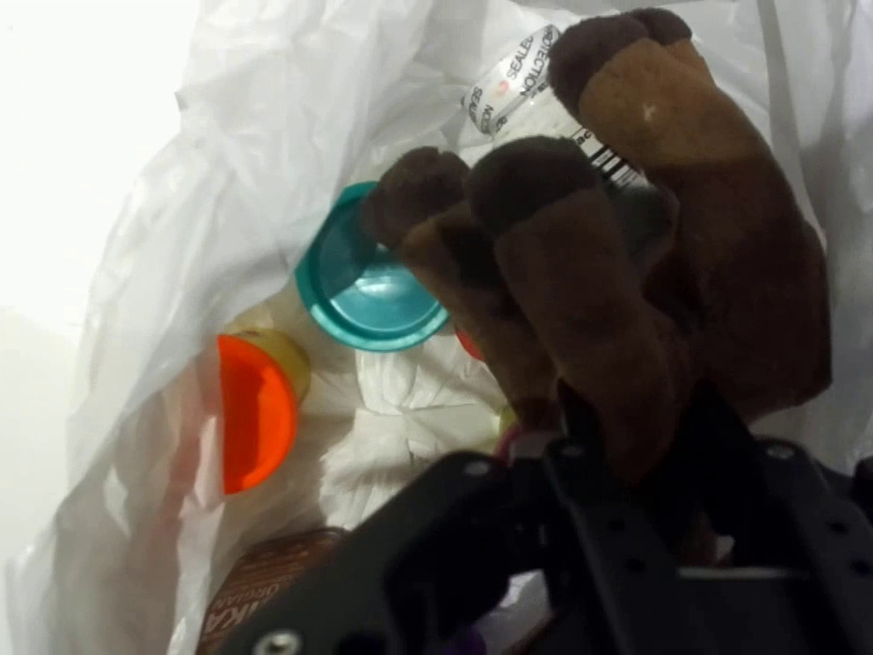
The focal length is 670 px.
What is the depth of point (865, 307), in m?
0.163
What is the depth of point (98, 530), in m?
0.158
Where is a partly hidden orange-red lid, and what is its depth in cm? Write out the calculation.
Pixel: (254, 380)
Endpoints: (256, 346), (261, 480)
Size in pixels = √((261 - 256)² + (480 - 346)²) = 134 px
True size ≈ 4.2 cm
Depth = focal length · true size / size in pixels = 670 · 4.2 / 134 = 21.0 cm
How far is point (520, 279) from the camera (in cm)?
14.0
